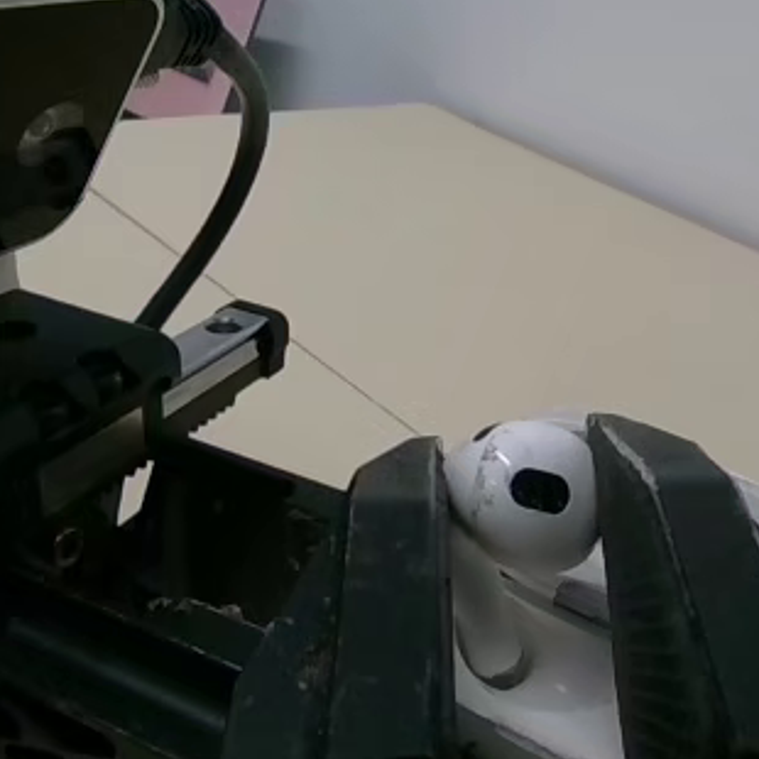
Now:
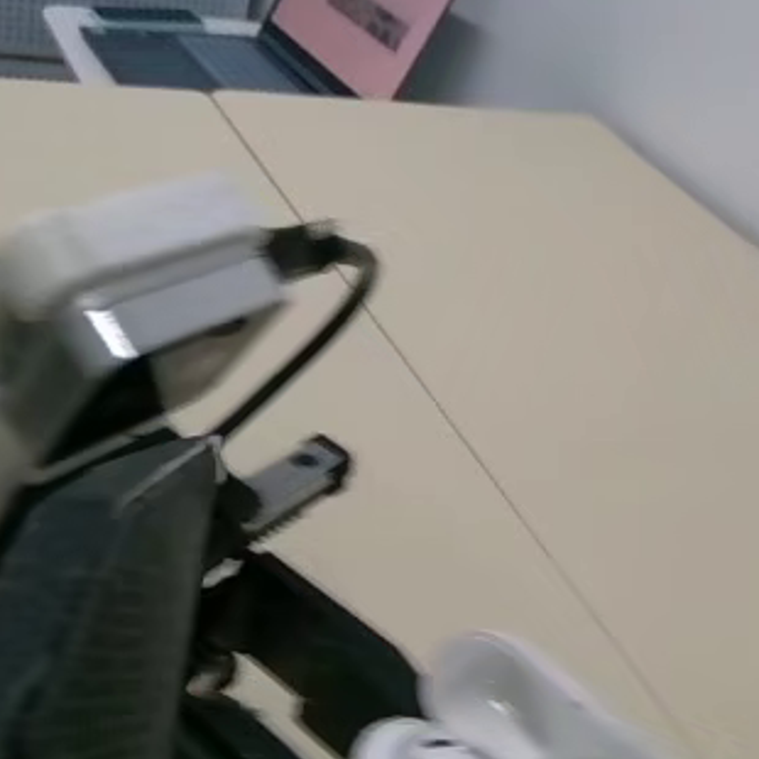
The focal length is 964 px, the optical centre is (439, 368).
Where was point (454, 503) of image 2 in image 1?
hidden
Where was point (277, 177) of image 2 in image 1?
[109, 193]
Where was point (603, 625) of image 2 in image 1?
hidden
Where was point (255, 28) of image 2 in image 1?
hidden
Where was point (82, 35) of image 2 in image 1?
out of view
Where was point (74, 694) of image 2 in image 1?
on the gripper
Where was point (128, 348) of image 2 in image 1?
out of view
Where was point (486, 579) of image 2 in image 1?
hidden
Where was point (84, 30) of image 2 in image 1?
out of view
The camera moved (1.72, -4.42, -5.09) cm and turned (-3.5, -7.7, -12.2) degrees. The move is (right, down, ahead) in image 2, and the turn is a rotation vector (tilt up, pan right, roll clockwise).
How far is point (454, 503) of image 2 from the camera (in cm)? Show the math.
Same point in image 1: hidden, so can't triangulate
Depth ≈ 42.9 cm
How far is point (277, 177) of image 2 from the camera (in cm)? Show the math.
Same point in image 1: (109, 193)
Lens distortion: small
With the camera's turn undone = (109, 193) rotated by (3.5, 7.7, 12.2) degrees = (293, 87)
Shift in y = 87 − 177 = -90 px
Pixels from centre = 87 − 368 = -281 px
Depth = (focal length × move down − pixels from centre × move ahead) / shift = (964 × (-4.42) − (-281) × (-5.09)) / (-90) = (-4260.88 − 1430.29) / (-90) = -5691.17 / (-90) = 63.2 cm
